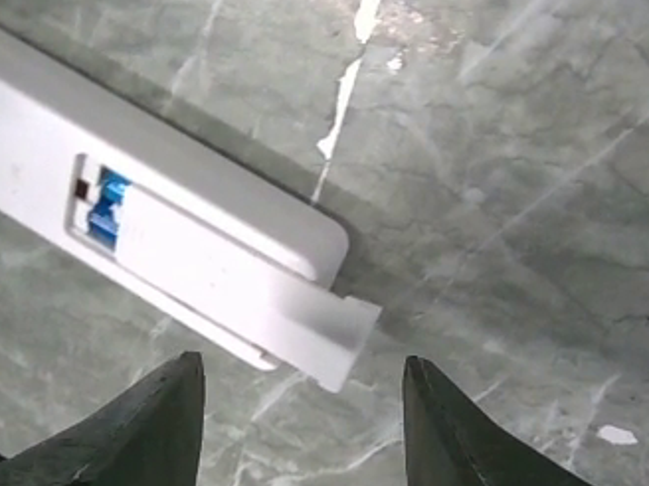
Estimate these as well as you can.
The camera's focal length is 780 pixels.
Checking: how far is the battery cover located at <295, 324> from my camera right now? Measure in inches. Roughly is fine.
about 7 in

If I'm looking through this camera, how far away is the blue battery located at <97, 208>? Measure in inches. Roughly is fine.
about 7 in

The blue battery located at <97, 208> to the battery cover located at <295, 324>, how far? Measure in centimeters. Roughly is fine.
about 5 cm

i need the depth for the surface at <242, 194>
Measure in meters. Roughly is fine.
about 0.17 m

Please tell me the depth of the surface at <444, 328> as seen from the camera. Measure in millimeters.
about 181 mm

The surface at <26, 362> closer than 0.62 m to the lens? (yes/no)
yes

